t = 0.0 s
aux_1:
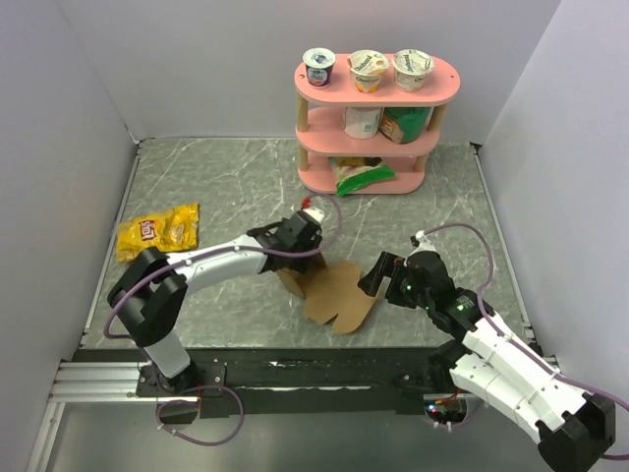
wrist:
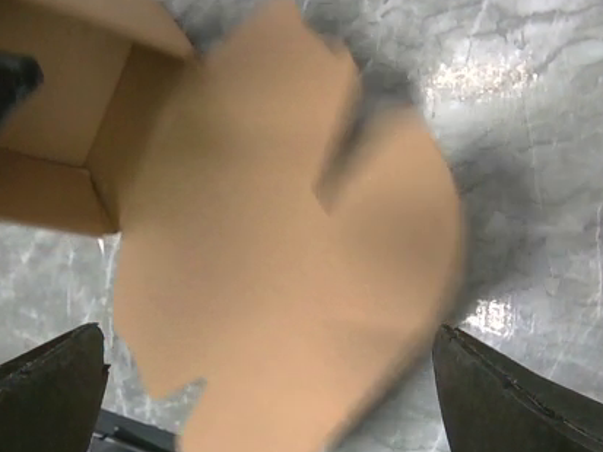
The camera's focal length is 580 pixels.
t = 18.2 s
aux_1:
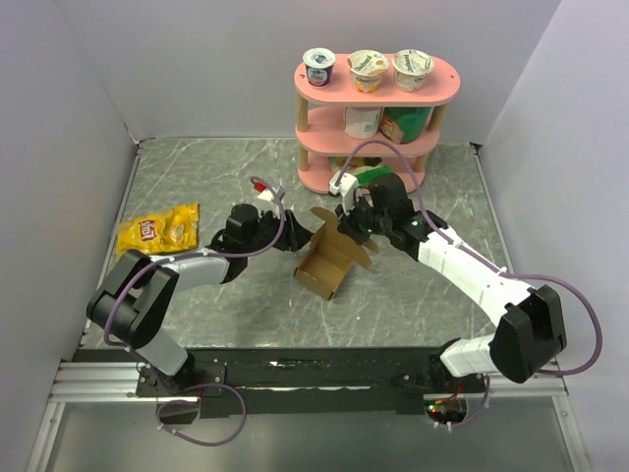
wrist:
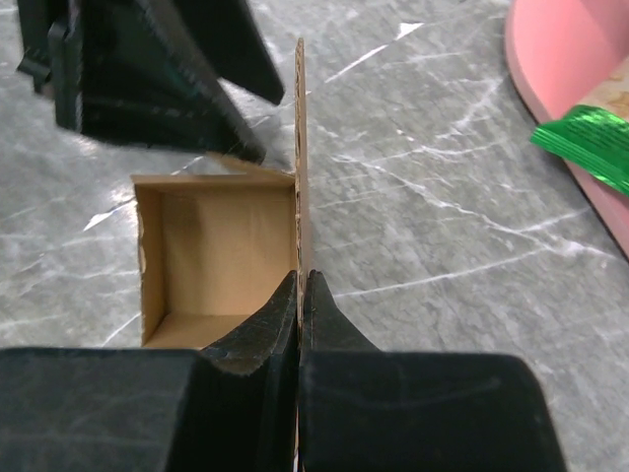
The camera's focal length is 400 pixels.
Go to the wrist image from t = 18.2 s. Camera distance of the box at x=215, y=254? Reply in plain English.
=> Close to 30.9 cm.
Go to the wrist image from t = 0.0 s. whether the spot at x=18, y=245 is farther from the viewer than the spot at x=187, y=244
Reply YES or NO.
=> YES
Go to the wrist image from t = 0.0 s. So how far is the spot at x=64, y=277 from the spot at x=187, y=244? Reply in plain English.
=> Around 11.5 cm.
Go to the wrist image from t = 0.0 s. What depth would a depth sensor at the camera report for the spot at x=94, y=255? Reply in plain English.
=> It's about 34.7 cm away.
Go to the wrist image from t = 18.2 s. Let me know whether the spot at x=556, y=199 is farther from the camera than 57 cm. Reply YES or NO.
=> NO
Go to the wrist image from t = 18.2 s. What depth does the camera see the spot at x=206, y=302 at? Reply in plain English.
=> Approximately 30.9 cm.
